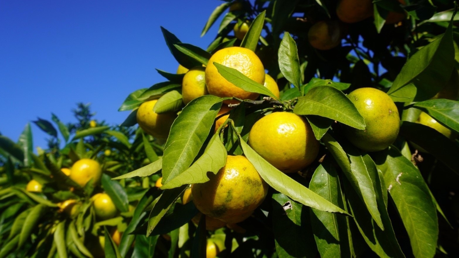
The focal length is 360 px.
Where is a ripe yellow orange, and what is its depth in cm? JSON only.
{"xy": [231, 191], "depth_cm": 29.8}
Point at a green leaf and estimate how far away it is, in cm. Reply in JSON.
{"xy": [287, 183], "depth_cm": 28.6}
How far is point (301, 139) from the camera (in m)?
0.312
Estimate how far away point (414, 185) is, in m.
0.330
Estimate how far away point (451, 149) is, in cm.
33.6
